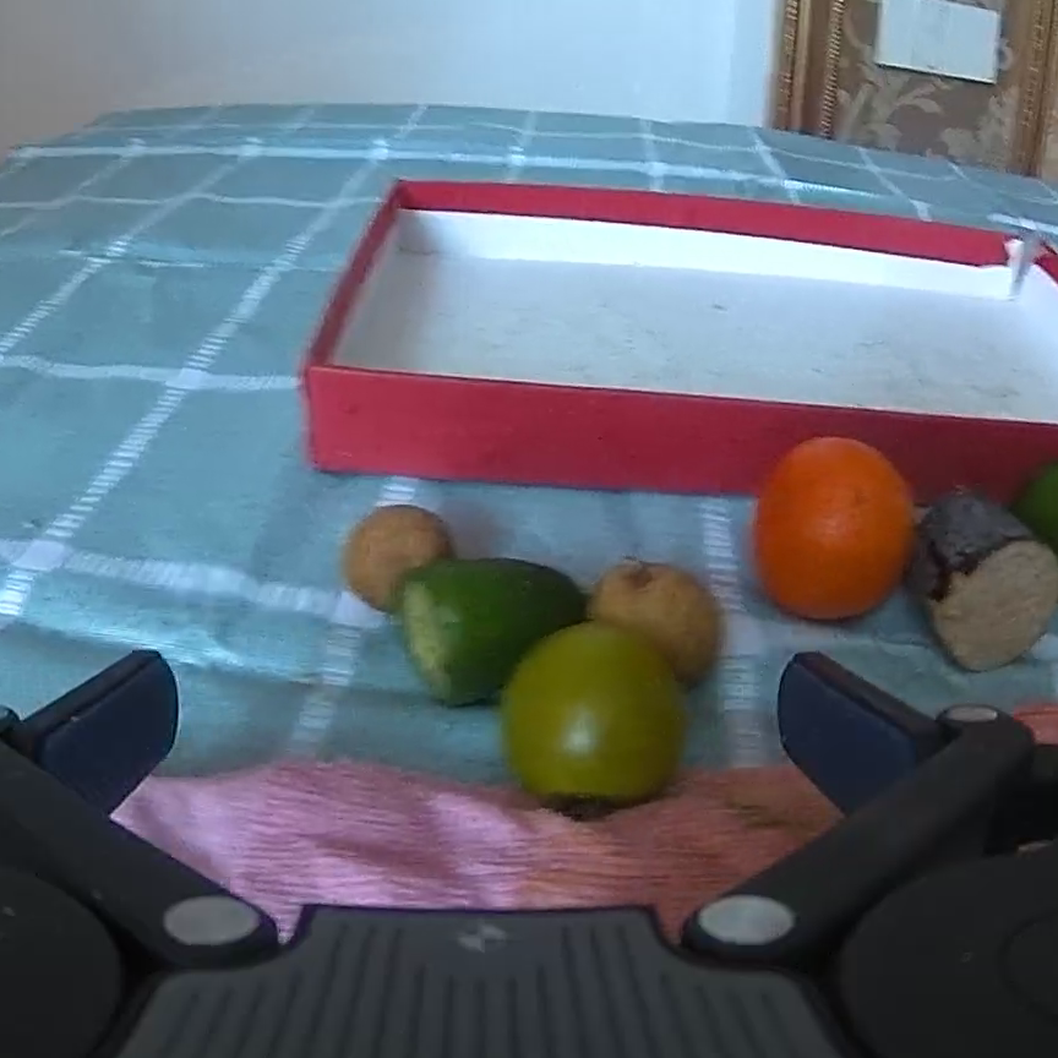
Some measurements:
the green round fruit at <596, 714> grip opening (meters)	0.03
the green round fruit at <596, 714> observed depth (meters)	0.15
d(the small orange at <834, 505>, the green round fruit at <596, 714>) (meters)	0.08
